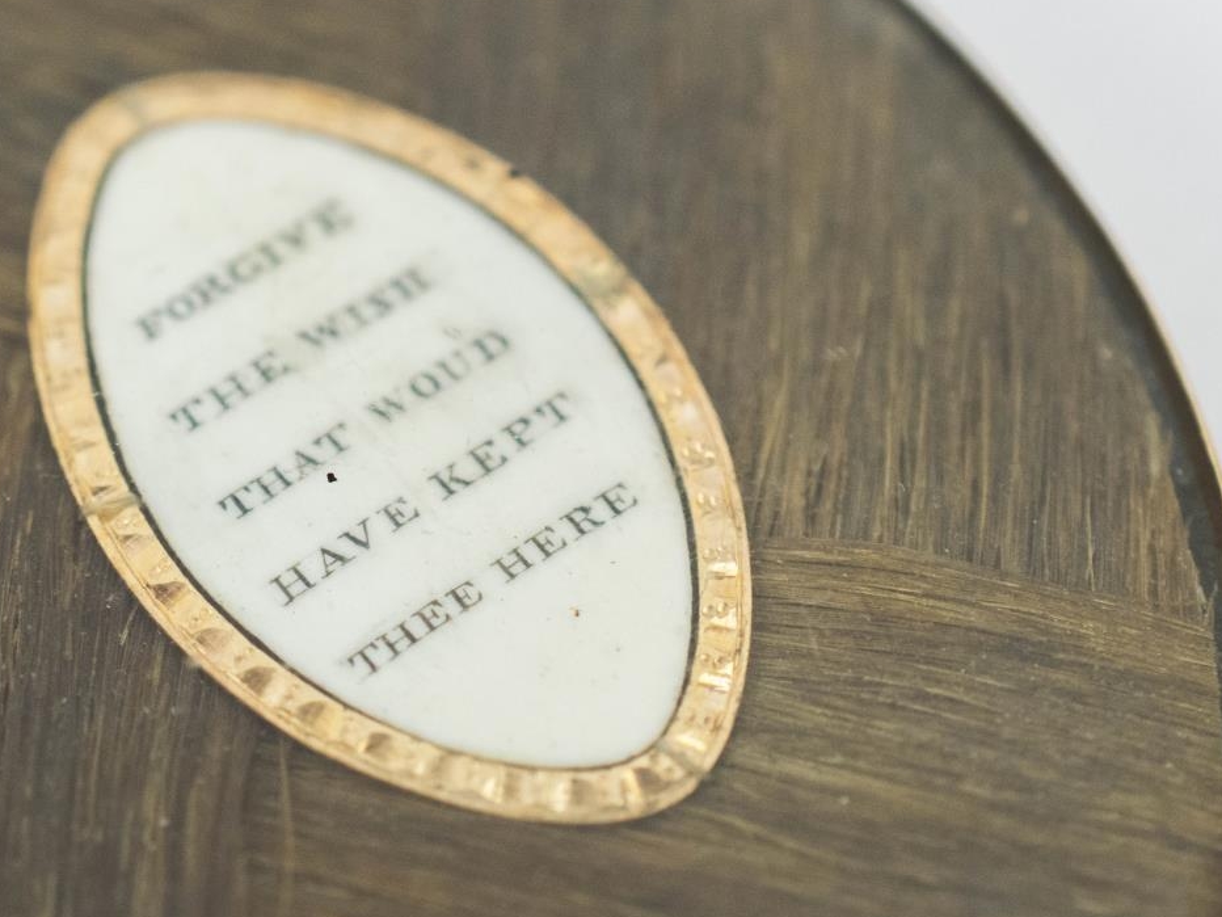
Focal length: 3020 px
Not the length, the width: how wide is the oval gold setting at (224, 629)? A rough figure will do. Approx. 14mm.
Could you work out the distance between the white enamel plaque at (391, 448) and the oval gold setting at (224, 629)? A rough figure will do. Approx. 6mm.
Determine the length of the white enamel plaque at (391, 448). A rough figure will do. Approx. 21mm.
How long is the oval gold setting at (224, 629), measured along its longest visible side? A rough figure will do. Approx. 21mm.
